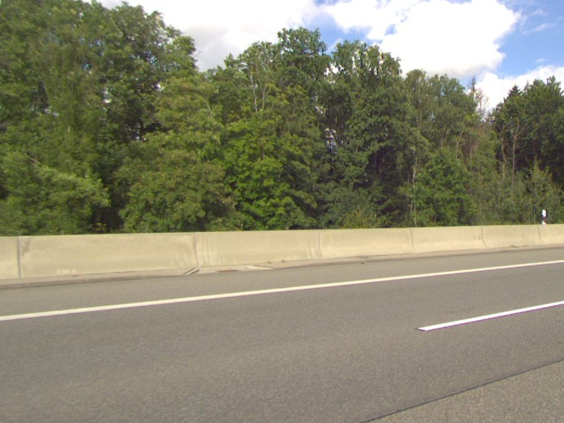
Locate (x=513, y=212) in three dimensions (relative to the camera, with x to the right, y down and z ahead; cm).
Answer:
(2539, 8, 6010)

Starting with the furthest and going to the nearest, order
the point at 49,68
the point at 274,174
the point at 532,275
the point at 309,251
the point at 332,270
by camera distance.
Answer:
the point at 274,174 → the point at 49,68 → the point at 309,251 → the point at 332,270 → the point at 532,275

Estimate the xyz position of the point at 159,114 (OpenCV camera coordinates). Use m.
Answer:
(-10.15, -7.90, 50.41)

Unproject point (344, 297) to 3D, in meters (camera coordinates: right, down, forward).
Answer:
(1.03, 1.35, 9.27)

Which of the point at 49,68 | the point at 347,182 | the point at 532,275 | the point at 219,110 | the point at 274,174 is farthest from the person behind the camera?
the point at 347,182

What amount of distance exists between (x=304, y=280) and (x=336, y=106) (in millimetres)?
62875

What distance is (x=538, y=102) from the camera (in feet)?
233

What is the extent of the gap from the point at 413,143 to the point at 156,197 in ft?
113

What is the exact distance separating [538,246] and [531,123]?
55.9m

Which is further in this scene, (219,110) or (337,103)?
(337,103)

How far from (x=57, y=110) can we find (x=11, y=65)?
426 cm

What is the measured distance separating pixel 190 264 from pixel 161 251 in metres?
0.68

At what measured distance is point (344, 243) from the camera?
1579 centimetres

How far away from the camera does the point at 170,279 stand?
38.4 feet

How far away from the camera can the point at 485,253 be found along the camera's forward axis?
57.6 feet

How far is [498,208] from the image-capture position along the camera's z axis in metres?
59.6

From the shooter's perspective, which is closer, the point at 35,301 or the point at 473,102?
the point at 35,301

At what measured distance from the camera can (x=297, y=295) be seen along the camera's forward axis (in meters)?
9.48

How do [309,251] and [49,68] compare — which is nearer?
[309,251]

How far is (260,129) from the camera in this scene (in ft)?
161

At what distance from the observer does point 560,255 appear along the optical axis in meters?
16.6

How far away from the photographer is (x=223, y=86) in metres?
51.6

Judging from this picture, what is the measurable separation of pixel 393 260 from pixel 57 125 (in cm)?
3357
